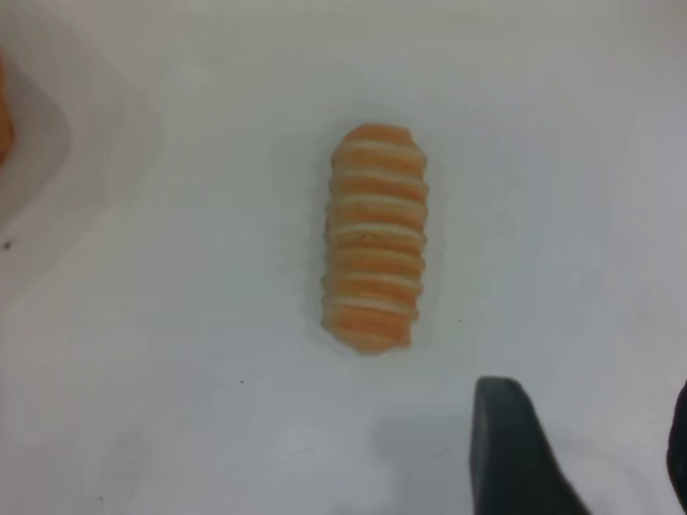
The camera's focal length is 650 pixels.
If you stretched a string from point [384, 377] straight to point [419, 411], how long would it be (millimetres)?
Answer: Somewhere around 29 mm.
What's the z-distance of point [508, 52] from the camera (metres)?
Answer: It's roughly 0.479 m from the lens.
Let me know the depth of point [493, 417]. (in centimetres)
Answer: That's 10.7 cm.
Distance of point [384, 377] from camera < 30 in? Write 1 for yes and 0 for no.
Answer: 1
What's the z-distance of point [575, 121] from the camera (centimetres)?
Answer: About 46.4 cm.
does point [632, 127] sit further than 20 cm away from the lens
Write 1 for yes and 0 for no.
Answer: 1
